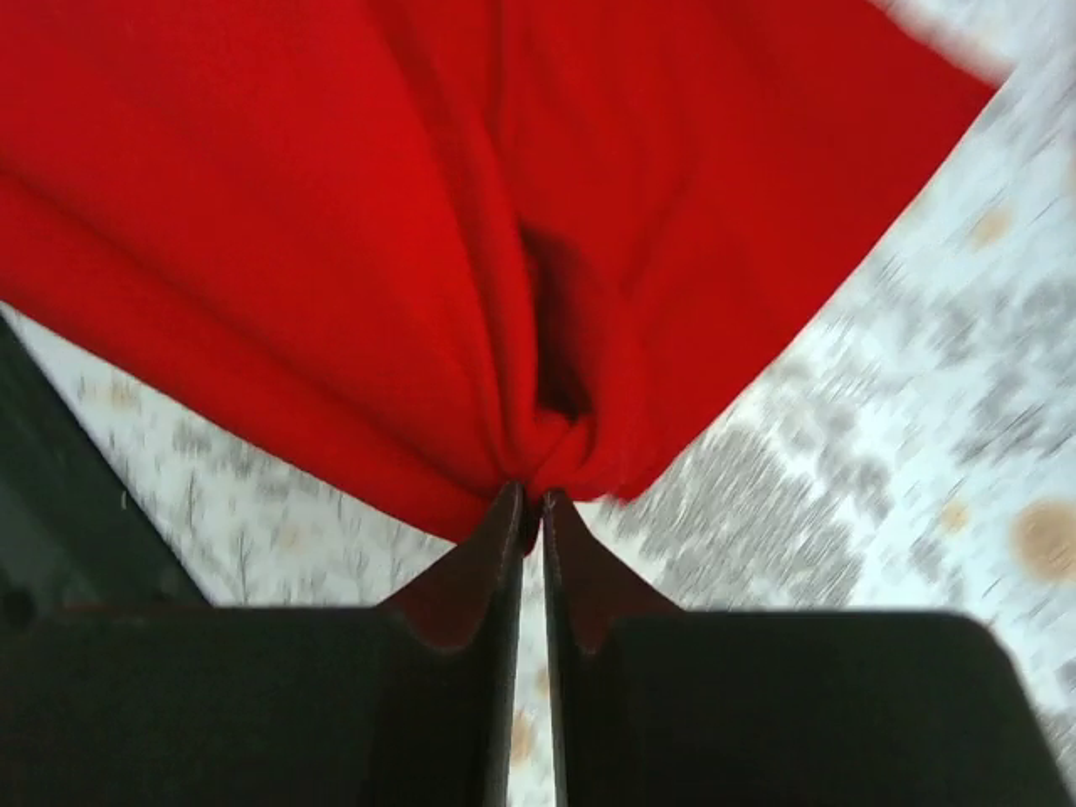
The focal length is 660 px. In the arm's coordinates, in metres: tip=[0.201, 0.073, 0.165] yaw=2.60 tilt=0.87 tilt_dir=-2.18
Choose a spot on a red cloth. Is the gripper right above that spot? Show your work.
Red cloth: pixel (449, 247)
Spot straight below the gripper: (512, 451)
Error right in the image ≈ -0.025 m
Error up in the image ≈ 0.078 m
Image right, in the arm's axes = (cos(yaw), sin(yaw)) = (cos(2.60), sin(2.60)) = (-0.857, 0.516)
Image up, in the arm's axes = (-sin(yaw), cos(yaw)) = (-0.516, -0.857)
Move = error right × image right + error up × image up = -0.025 × (-0.857, 0.516) + 0.078 × (-0.516, -0.857) = (-0.019, -0.080) m
Target = tip + move = (0.201, 0.073) + (-0.019, -0.080) = (0.182, -0.007) m
Length of the move = √((-0.019)² + (-0.080)²) = 0.082 m
Lined up (within 0.02 m)? 0.082 ≥ 0.02, so no
